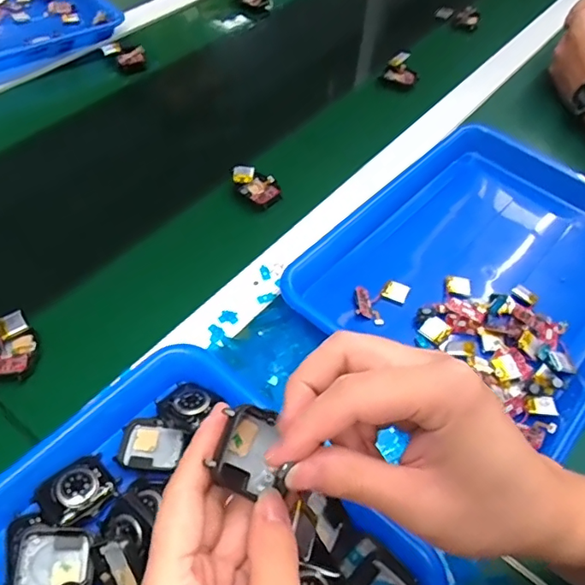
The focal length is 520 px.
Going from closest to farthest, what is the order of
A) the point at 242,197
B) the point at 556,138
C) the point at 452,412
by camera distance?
1. the point at 452,412
2. the point at 242,197
3. the point at 556,138

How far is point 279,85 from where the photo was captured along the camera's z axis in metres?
1.640

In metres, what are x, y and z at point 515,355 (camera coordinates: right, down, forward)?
(0.177, 0.050, 0.418)

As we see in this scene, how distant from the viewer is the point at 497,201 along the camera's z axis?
790mm

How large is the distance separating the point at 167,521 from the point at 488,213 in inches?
29.13

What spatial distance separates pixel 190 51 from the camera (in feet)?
4.193

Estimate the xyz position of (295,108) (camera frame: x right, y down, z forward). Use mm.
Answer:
(9, -567, 1614)

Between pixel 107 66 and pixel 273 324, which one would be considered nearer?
pixel 273 324

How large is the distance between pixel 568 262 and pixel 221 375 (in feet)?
1.128

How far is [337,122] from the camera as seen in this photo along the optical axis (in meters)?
0.582

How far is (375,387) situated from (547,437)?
0.233 m

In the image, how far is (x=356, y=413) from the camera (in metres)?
0.208

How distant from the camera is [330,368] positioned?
0.774 feet

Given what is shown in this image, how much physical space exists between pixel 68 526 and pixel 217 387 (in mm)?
127

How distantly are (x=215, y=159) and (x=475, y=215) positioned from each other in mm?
818

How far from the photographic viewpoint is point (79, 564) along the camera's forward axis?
0.314 meters

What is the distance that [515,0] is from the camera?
963mm

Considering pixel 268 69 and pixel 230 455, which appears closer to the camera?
pixel 230 455

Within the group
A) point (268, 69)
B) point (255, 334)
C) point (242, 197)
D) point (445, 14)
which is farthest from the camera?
point (268, 69)

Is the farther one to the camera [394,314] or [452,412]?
[394,314]

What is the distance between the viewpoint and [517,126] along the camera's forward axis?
0.675 metres

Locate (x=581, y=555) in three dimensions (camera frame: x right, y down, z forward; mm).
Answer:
(125, 114, 227)

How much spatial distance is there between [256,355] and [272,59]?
143.2cm
